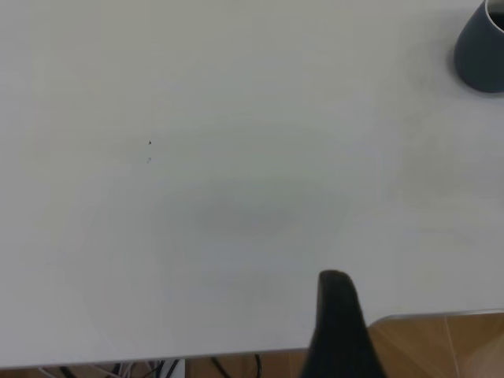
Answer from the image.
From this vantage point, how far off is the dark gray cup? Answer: 53.0 cm
